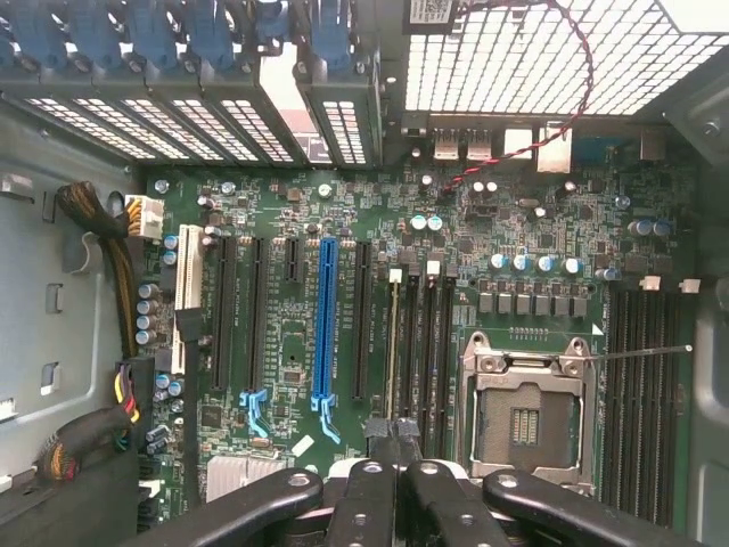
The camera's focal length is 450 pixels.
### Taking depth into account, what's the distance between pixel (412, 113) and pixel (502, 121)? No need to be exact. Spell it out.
forty-six millimetres

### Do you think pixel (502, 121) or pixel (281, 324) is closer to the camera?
pixel (502, 121)

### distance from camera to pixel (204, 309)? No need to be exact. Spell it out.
two hundred sixty-nine millimetres

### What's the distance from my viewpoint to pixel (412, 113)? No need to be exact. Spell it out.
two hundred twenty-eight millimetres

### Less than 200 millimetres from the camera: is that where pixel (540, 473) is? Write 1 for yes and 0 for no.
0

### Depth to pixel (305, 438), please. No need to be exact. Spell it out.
two hundred sixty-three millimetres

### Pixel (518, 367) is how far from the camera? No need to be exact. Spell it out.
two hundred fifty millimetres

